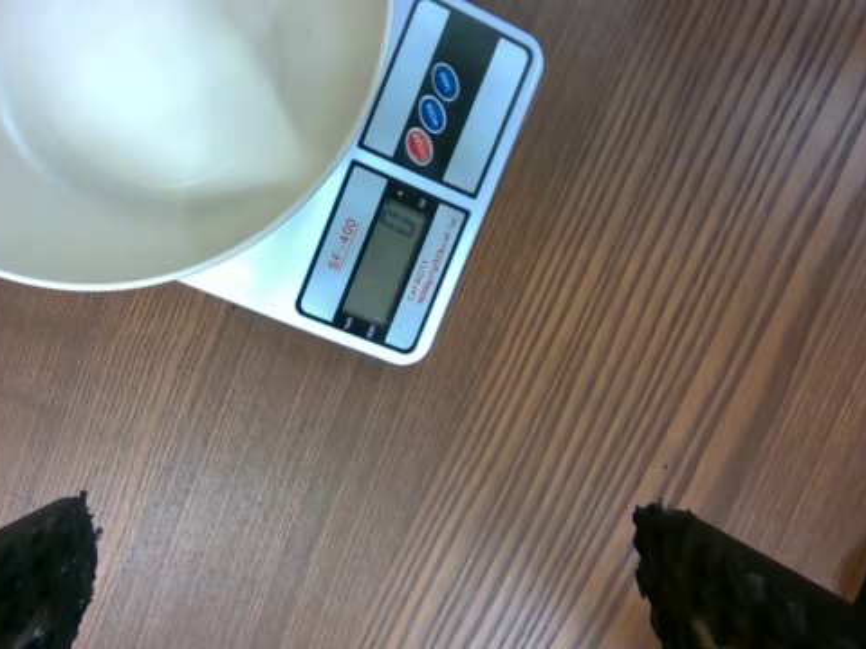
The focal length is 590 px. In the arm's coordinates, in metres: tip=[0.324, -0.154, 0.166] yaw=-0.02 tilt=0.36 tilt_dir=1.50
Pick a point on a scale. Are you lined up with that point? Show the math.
Scale: pixel (352, 273)
Spot straight below the gripper: (372, 363)
Offset right in the image: about -0.009 m
Offset up in the image: about 0.042 m
Image right, in the arm's axes = (cos(yaw), sin(yaw)) = (cos(-0.02), sin(-0.02)) = (1.000, -0.020)
Image up, in the arm's axes = (-sin(yaw), cos(yaw)) = (0.020, 1.000)
Move = offset right * image right + offset up * image up = -0.009 * (1.000, -0.020) + 0.042 * (0.020, 1.000) = (-0.008, 0.042) m
Goal = tip + move = (0.324, -0.154) + (-0.008, 0.042) = (0.316, -0.112) m
Length of the move = sqrt((-0.008)^2 + 0.042^2) = 0.043 m
Lined up (within 0.02 m)? 0.043 >= 0.02, so no
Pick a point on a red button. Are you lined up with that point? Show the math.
Red button: pixel (421, 150)
Spot straight below the gripper: (372, 363)
Offset right in the image: about 0.020 m
Offset up in the image: about 0.094 m
Image right, in the arm's axes = (cos(yaw), sin(yaw)) = (cos(-0.02), sin(-0.02)) = (1.000, -0.020)
Image up, in the arm's axes = (-sin(yaw), cos(yaw)) = (0.020, 1.000)
Move = offset right * image right + offset up * image up = 0.020 * (1.000, -0.020) + 0.094 * (0.020, 1.000) = (0.022, 0.094) m
Goal = tip + move = (0.324, -0.154) + (0.022, 0.094) = (0.346, -0.060) m
Length of the move = sqrt(0.022^2 + 0.094^2) = 0.097 m
Lined up (within 0.02 m)? 0.097 >= 0.02, so no
